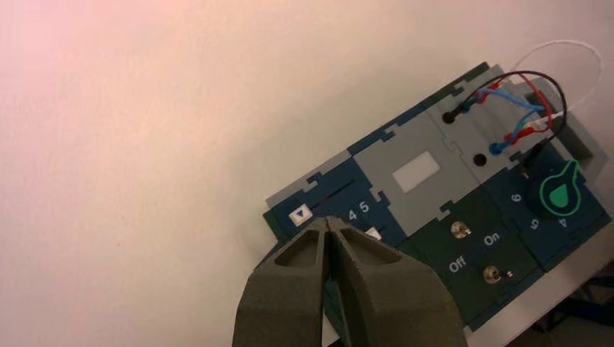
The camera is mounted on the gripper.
Please give distance of the point at [158, 229] from the point at [377, 207]. I need it in mm. Number only.
265

Tell me how far into the scene the point at [344, 91] sits, measured from the camera. I need it in mm. Number only.
435

Depth reading at the point at [324, 19], in mm? Number only.
454

Report the depth value at the point at [373, 144]. I need it in mm. Number only.
332

Which is more close to camera, the point at [321, 40] or the point at [158, 229]?
point at [158, 229]

Is the point at [549, 55] further away from the camera than the point at [377, 207]? Reply YES or NO.
YES

